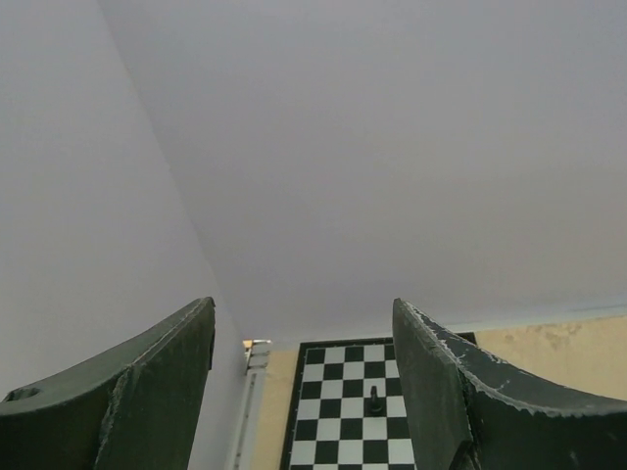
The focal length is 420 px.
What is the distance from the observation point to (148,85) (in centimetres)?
60.3

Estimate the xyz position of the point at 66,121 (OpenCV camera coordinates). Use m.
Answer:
(-0.275, -0.126, 0.472)

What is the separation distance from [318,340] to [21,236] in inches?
22.04

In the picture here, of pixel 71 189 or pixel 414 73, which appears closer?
pixel 71 189

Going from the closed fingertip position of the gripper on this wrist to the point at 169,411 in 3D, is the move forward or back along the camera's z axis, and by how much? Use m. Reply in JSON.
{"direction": "back", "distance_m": 0.046}

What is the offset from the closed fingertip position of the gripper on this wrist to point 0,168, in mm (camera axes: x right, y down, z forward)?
(-276, -85, 233)

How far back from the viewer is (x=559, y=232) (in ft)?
2.219

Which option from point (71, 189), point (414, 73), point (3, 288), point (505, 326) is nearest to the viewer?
point (3, 288)

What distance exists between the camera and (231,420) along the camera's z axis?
0.725 metres

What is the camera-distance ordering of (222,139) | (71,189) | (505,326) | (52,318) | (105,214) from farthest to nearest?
(505,326) > (222,139) > (105,214) > (71,189) > (52,318)

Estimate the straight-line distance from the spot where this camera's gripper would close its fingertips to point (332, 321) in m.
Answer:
0.680

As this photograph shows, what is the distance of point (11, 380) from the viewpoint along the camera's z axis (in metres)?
0.355

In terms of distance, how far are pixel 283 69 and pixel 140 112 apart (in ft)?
0.726

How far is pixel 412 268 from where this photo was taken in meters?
0.733

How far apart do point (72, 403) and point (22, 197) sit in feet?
1.345

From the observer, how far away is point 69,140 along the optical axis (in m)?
0.472

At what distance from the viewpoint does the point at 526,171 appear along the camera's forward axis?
625 mm

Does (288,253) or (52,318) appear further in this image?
(288,253)

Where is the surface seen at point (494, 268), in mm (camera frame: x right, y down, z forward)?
(314, 59, 721)

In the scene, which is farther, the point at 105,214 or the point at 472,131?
the point at 472,131

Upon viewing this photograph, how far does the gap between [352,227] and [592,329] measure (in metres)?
0.456

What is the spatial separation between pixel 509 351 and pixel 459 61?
0.484 meters

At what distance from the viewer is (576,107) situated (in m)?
0.572

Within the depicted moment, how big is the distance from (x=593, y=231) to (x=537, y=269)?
0.106 m

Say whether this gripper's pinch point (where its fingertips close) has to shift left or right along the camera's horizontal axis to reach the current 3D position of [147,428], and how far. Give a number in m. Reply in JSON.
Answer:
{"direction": "left", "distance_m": 0.032}

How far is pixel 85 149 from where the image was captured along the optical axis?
0.495 m

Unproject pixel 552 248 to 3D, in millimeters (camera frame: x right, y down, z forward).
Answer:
(401, 22, 692)
